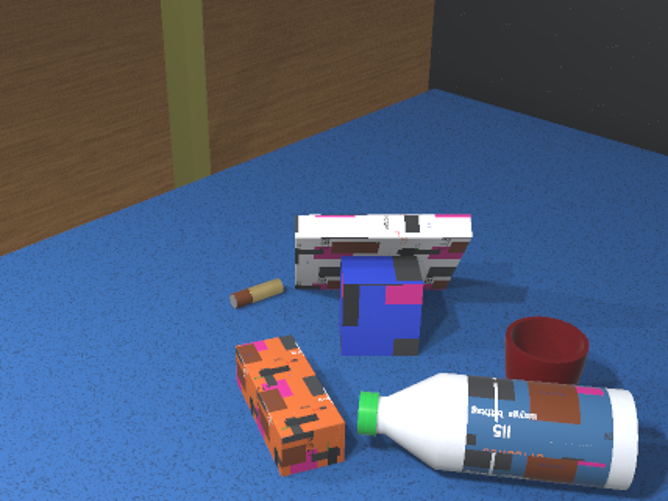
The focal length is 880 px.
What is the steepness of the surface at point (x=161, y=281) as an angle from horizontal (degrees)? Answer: 0 deg
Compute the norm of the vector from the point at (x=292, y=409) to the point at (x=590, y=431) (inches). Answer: 7.8 in
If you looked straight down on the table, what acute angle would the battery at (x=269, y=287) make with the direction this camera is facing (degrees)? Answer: 54 deg
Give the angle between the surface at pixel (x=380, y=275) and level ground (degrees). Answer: 1 deg
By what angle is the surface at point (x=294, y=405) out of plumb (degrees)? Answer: 90 deg
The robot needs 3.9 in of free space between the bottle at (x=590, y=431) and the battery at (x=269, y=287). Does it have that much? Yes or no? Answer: yes
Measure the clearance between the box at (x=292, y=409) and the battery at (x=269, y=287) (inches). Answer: 3.9 in
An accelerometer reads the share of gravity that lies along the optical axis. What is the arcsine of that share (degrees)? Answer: 30 deg
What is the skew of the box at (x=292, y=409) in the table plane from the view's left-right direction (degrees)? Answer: 68 deg
